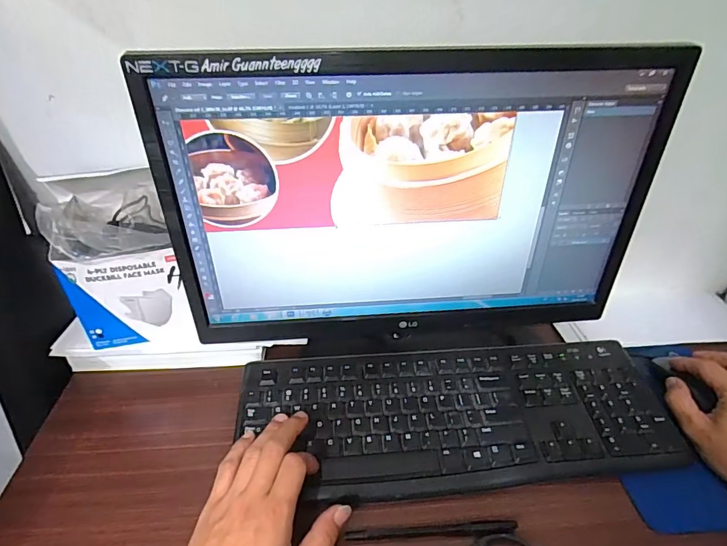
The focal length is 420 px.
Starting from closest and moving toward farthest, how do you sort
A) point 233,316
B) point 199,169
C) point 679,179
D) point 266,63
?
point 266,63 < point 199,169 < point 233,316 < point 679,179

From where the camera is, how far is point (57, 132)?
1.385 feet

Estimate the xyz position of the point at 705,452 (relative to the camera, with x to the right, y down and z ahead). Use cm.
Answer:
(32.6, 17.1, 40.4)

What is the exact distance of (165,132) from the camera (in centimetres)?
32.9

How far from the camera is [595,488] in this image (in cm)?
39.3

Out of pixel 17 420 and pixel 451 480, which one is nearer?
pixel 451 480

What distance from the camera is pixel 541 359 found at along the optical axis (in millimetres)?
485

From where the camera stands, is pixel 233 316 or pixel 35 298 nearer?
pixel 233 316

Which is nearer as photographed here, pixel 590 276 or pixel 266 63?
pixel 266 63

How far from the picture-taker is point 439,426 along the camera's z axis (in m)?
0.423

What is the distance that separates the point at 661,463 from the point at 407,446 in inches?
9.54

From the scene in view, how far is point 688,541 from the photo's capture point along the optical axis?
36.4 cm

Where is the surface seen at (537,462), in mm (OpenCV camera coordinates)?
(165, 180, 403)

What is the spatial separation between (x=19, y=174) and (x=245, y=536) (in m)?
0.426

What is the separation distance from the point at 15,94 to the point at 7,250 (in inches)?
6.30

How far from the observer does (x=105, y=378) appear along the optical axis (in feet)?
1.675

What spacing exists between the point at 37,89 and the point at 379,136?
333 mm

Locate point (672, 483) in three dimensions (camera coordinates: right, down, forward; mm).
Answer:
(286, 195, 391)

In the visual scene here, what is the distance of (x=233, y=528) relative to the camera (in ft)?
1.037

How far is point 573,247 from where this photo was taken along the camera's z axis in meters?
0.426

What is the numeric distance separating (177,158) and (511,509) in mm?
414

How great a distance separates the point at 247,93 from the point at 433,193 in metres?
0.173

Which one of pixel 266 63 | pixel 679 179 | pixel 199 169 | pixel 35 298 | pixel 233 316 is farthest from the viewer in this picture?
pixel 679 179
